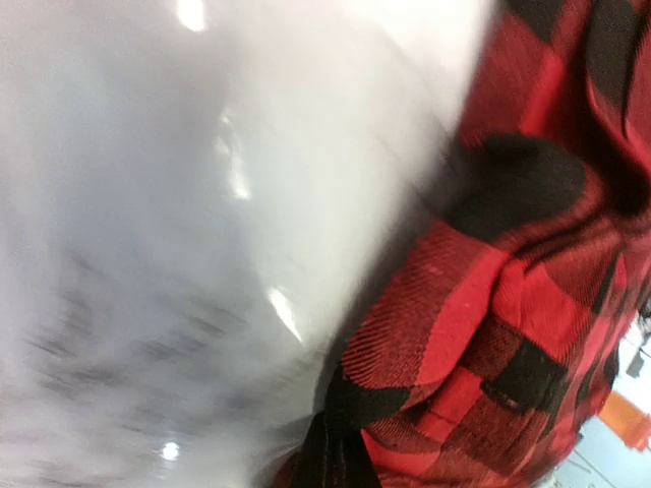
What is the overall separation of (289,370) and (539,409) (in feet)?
0.24

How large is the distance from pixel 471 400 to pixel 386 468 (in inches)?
1.45

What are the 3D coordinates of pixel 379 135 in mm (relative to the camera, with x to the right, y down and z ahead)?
(9, -22, 63)

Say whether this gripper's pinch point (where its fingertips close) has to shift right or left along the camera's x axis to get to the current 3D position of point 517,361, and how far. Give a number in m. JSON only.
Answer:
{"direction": "right", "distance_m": 0.049}

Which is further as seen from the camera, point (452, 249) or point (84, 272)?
point (452, 249)

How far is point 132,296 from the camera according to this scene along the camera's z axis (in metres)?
0.06

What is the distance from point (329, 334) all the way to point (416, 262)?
1.04 inches

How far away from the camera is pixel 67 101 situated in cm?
3.8

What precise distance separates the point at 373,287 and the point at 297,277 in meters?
0.02

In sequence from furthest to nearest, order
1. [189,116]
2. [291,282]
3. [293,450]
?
[293,450], [291,282], [189,116]

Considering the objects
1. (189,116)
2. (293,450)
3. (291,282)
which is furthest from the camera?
(293,450)

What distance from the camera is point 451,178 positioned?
0.08 meters

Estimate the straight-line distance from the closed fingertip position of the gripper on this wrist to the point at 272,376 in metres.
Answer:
0.03

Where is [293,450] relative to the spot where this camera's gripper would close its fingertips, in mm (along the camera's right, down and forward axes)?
(-13, 10, 3)

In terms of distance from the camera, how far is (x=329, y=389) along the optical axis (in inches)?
3.26

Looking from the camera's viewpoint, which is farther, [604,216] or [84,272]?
[604,216]

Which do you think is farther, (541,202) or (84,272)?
(541,202)

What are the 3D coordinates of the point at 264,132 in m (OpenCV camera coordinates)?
(-0.011, -0.020, 0.054)

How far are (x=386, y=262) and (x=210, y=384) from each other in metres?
0.05

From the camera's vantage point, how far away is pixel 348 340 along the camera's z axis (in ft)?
0.27

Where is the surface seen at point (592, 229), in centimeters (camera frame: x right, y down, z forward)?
(6.9, -0.6, 7.3)

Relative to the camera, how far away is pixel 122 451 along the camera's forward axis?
68 millimetres

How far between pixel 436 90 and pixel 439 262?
0.123 feet

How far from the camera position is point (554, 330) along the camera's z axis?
3.01 inches

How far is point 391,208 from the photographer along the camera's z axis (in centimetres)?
7.2

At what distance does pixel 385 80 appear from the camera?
59mm
